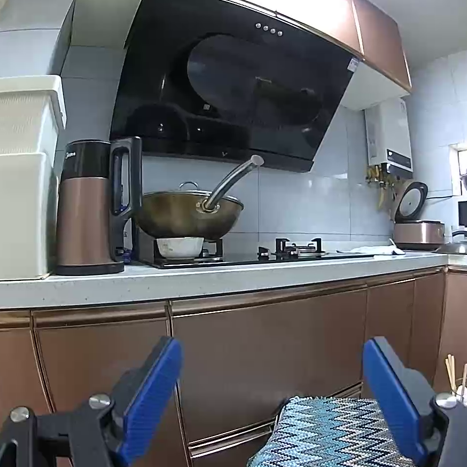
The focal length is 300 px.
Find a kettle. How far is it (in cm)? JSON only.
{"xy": [91, 208], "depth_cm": 48.3}
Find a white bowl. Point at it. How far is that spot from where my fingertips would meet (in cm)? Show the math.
Where the fingertips would meet: pixel (272, 337), depth ≈ 13.1 cm
White bowl: pixel (179, 248), depth ≈ 65.0 cm
Ahead = object depth − fingertip depth = 65.0 − 13.1 = 51.9 cm
Right of the fingertips ≈ -20.8 cm
Down from the fingertips ≈ -5.9 cm
Total distance = √(ahead² + right² + down²) = √(51.9² + (-20.8)² + (-5.9)²) = 56.2 cm
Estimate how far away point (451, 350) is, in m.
1.158
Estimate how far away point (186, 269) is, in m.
0.599
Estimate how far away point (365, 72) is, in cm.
115.6
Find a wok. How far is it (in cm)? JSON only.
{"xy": [189, 218], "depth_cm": 72.7}
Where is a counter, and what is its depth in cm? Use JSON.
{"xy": [179, 280], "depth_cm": 53.3}
